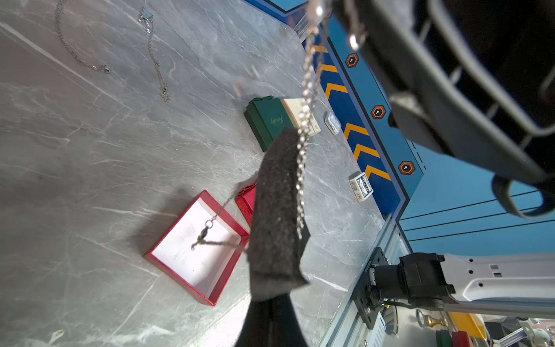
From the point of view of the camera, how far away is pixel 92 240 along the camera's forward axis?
0.577 ft

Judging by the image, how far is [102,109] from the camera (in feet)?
0.711

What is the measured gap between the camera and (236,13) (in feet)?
1.581

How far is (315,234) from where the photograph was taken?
0.384 metres

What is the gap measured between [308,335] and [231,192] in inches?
9.15

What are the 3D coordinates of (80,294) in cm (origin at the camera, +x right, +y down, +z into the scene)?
(-15.7, 9.6, 16.0)

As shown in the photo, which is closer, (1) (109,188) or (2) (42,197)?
(2) (42,197)

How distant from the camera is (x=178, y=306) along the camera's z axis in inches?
7.90

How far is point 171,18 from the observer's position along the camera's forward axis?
0.334 meters

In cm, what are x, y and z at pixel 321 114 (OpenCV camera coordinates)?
(15.3, -15.9, 59.8)

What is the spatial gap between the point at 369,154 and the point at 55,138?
0.764m

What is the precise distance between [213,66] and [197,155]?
0.180 m

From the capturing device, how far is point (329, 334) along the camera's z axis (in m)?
0.322

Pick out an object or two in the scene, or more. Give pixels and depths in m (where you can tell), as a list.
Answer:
- dark foam insert (276,210)
- green box (267,121): 0.350 m
- card pack (362,186): 0.567 m
- red jewelry box (168,264)
- silver necklace (303,150)

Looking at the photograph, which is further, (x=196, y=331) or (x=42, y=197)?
(x=196, y=331)

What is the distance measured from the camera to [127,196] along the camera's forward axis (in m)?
0.204

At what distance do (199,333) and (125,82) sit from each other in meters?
0.288

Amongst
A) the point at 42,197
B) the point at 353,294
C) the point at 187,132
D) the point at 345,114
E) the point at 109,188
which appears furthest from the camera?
the point at 345,114
